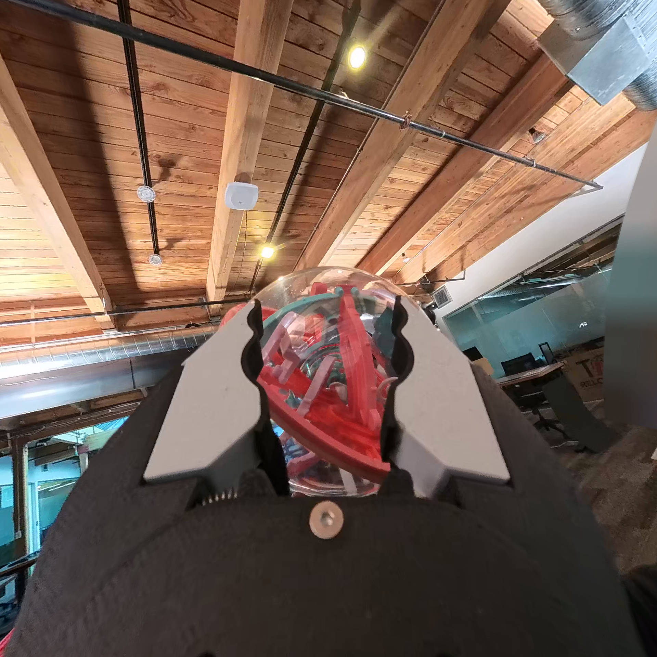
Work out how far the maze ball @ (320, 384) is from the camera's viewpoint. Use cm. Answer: 13.4cm from the camera.
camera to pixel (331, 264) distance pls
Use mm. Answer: It's about 4565mm away.
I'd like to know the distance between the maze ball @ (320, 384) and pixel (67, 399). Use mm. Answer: It's about 4468mm.
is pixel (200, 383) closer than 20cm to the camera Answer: yes
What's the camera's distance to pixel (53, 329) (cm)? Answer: I'd estimate 327.9cm.
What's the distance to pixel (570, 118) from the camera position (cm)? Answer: It's roughly 320.2cm from the lens.
